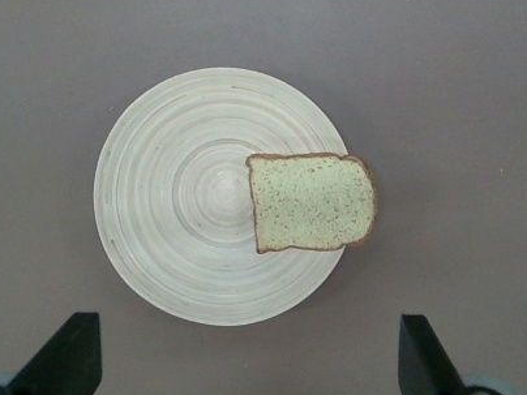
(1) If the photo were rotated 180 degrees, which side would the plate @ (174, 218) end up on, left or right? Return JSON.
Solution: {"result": "right"}
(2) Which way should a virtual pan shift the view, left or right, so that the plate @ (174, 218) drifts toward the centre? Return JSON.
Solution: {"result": "left"}
